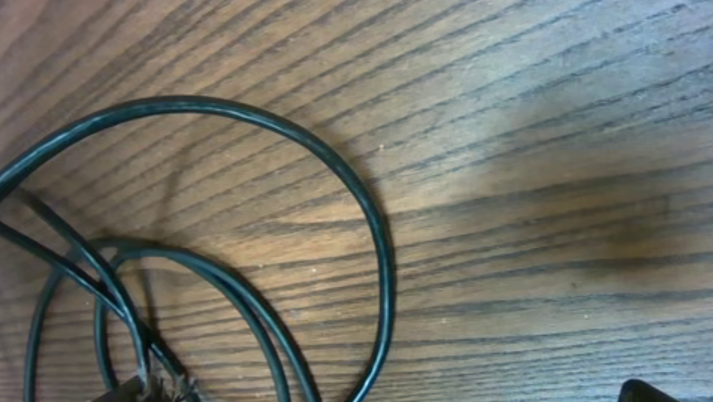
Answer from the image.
Prompt: From where this photo was taken, how far away is the spot at pixel (470, 332)?
Response: 14.3 cm

Prompt: From where this photo was taken, how far away is the spot at pixel (239, 9)?
Response: 16.6 cm

Prompt: From where this photo was taken, how far away is the spot at pixel (401, 275)?
Response: 15.0 cm

Prompt: From where this photo was taken, how far away is the spot at pixel (644, 224)?
Response: 11.9 cm

Prompt: From where this photo was taken, how far away is the spot at pixel (17, 338)?
Response: 24.2 cm

